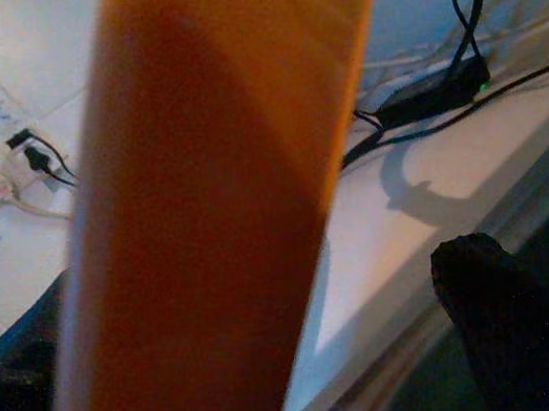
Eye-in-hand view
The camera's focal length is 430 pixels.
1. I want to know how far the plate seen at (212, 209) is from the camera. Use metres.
Approx. 0.054 m
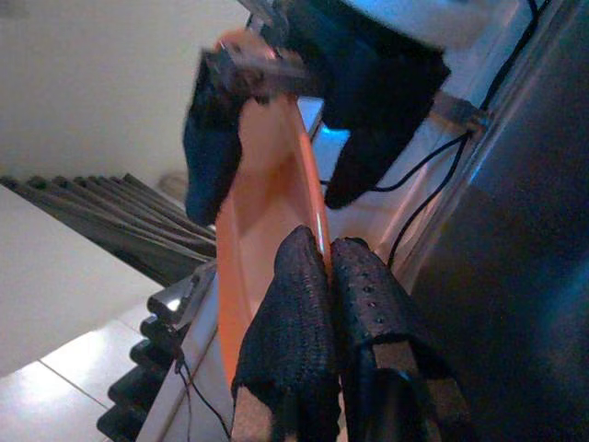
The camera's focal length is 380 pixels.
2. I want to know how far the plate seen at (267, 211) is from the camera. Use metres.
Approx. 0.202 m
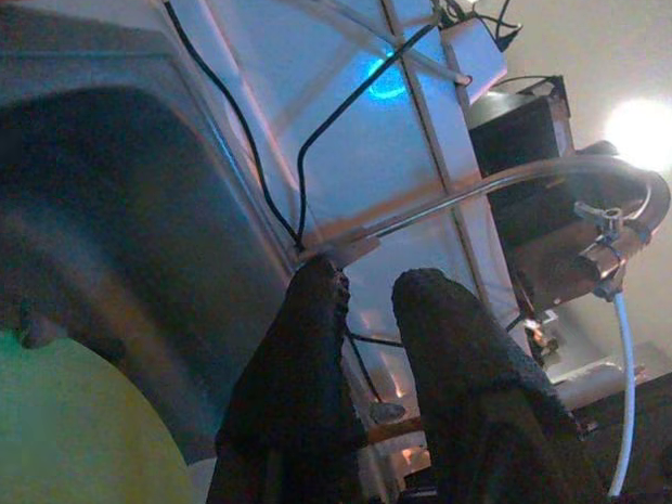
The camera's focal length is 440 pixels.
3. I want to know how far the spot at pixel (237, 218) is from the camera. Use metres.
Approx. 0.409 m
